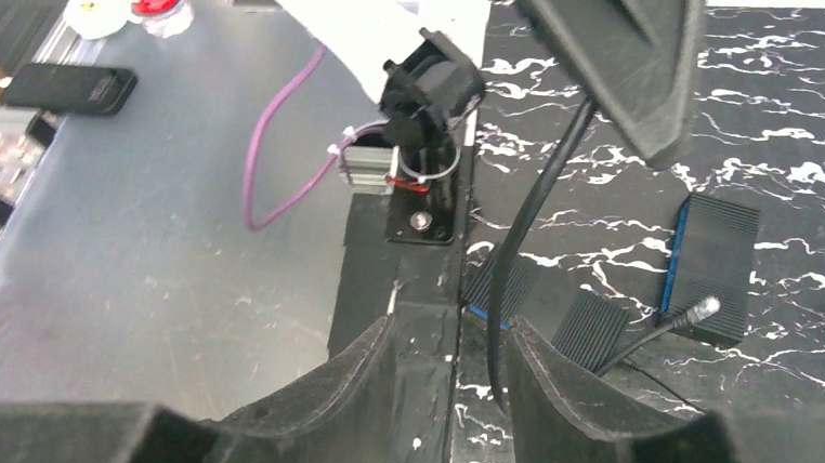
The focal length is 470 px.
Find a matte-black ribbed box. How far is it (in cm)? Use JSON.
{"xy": [718, 224], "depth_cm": 44.2}
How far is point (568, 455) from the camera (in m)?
0.06
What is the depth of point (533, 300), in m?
0.42
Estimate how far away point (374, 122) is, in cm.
54.0
